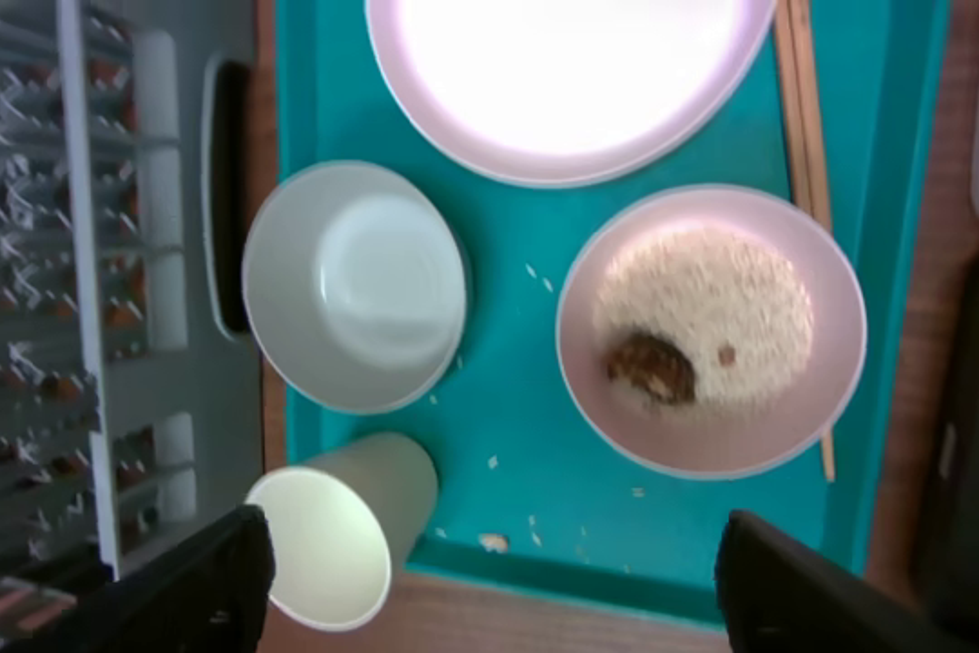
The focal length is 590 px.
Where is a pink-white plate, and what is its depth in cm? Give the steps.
Position in the image: (555, 89)
Opposite edges: (392, 93), (731, 93)
Span in the image = 731 - 392 = 339 px
Actual span ≈ 15.6 cm
Depth = focal length × actual span / span in the image = 590 × 15.6 / 339 = 27.2 cm
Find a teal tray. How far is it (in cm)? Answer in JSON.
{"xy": [624, 555], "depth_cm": 31.0}
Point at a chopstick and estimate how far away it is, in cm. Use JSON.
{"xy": [805, 153], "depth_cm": 25.4}
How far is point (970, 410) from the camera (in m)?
0.241
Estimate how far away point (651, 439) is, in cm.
27.0
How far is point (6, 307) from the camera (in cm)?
38.6
